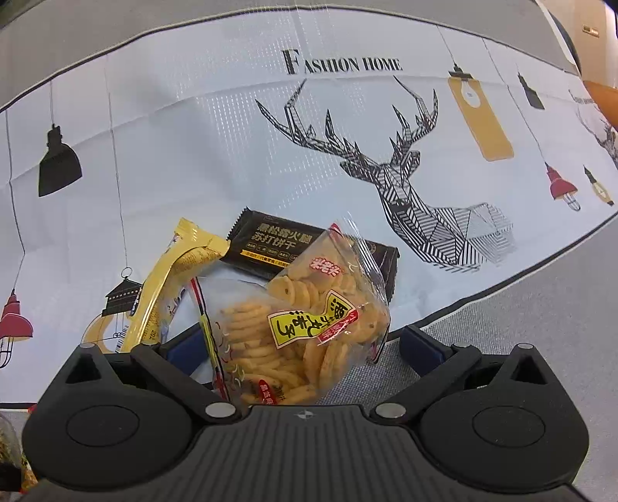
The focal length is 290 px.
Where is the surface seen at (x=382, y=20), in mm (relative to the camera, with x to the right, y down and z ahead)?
(81, -258, 227)

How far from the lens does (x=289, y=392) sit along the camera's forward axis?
112mm

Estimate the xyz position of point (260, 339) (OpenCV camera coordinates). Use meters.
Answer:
(-0.019, 0.033, 0.115)

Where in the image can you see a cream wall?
(591, 23)

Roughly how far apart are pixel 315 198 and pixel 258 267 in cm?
7.9

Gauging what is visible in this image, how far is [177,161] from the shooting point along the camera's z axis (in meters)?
0.21

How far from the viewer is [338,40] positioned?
22.2 centimetres

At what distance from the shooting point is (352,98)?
0.23 meters

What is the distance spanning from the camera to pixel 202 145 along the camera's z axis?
0.21m

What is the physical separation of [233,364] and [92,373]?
0.06 m

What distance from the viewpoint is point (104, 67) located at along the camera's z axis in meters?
0.17

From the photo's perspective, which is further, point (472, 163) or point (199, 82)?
point (472, 163)

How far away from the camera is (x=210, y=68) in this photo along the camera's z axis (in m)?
0.20

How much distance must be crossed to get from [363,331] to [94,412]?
0.321ft

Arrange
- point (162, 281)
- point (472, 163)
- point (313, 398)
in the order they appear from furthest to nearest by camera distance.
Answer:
point (472, 163), point (162, 281), point (313, 398)

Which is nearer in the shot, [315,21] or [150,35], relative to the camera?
[150,35]

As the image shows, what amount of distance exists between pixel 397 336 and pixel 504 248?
131 mm

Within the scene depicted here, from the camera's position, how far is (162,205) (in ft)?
0.67
